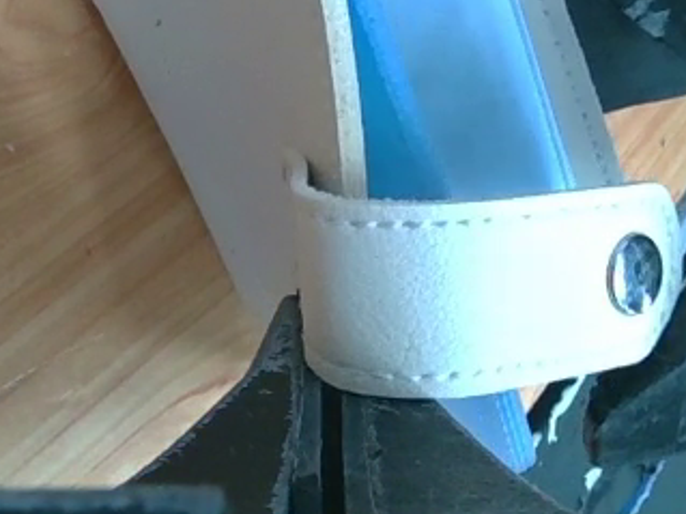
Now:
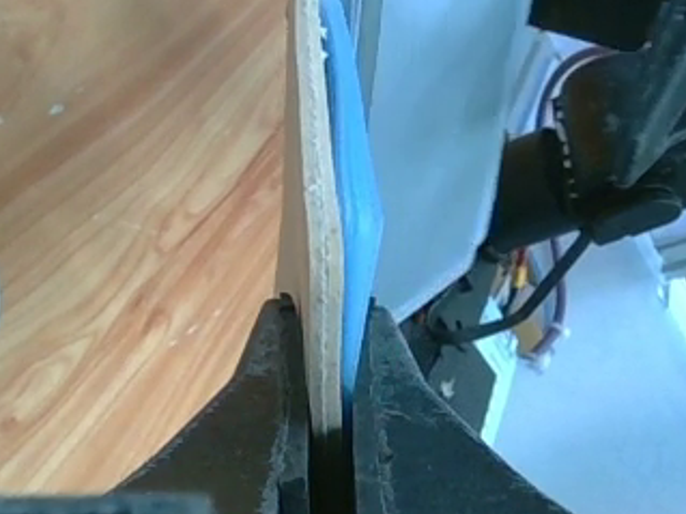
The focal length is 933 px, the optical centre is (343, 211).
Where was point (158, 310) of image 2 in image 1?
hidden
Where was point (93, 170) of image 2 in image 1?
hidden
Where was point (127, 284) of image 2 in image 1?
hidden
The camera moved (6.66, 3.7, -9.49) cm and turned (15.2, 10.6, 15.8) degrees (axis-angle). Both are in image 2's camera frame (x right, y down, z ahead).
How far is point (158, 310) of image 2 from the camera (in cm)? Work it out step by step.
Match in image 1: hidden, so can't triangulate
Depth ≈ 33.7 cm
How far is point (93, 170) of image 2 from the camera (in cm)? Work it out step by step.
Match in image 1: hidden, so can't triangulate
Depth ≈ 33.3 cm
